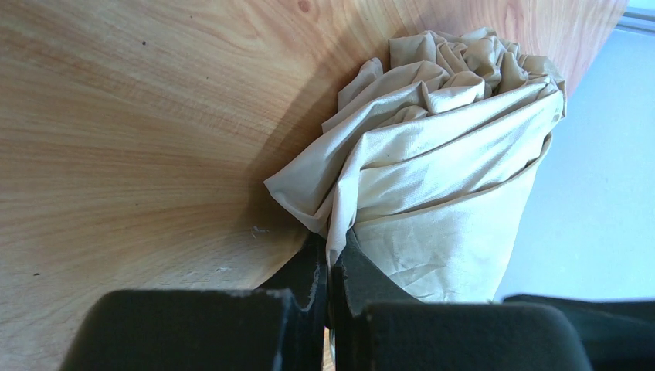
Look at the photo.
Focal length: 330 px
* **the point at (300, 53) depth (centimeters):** 10
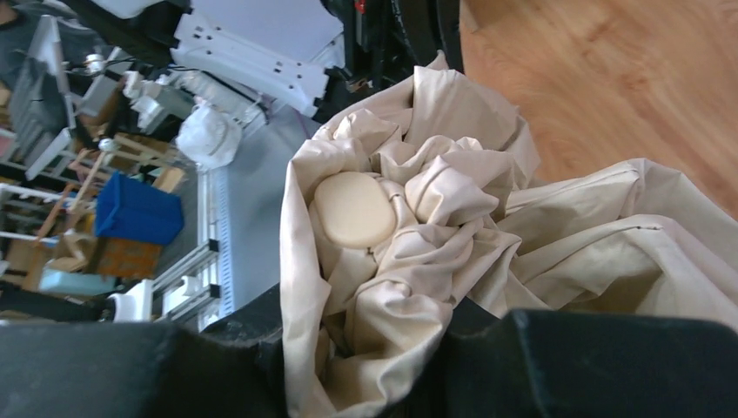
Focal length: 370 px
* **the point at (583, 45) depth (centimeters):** 47
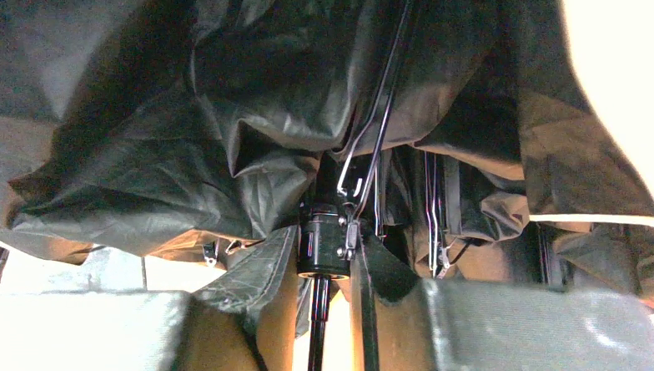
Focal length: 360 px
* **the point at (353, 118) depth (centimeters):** 12
